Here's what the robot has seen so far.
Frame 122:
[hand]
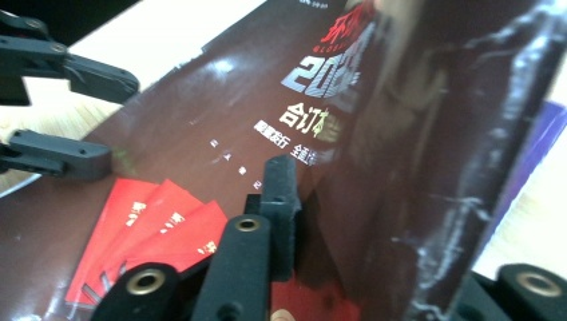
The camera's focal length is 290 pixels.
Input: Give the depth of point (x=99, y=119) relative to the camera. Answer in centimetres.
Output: 23.6 centimeters
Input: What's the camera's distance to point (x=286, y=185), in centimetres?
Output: 8.7 centimeters
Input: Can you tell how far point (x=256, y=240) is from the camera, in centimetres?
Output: 6.6 centimeters
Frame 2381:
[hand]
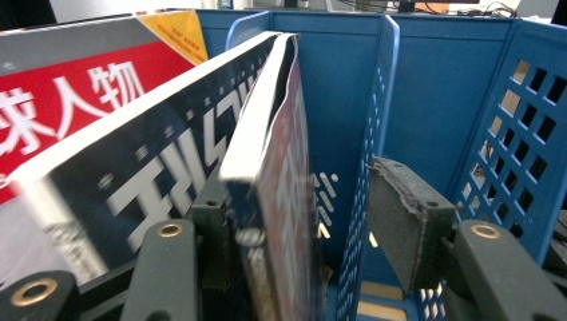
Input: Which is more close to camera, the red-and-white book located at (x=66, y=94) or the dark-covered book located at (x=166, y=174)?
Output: the dark-covered book
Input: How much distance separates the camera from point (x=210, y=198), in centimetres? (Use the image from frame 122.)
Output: 15.2 centimeters
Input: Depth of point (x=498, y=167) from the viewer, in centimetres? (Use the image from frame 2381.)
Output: 20.3 centimeters
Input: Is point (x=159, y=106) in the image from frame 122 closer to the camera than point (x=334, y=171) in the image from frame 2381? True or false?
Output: true
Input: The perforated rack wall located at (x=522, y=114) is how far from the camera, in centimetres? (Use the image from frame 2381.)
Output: 16.8 centimeters
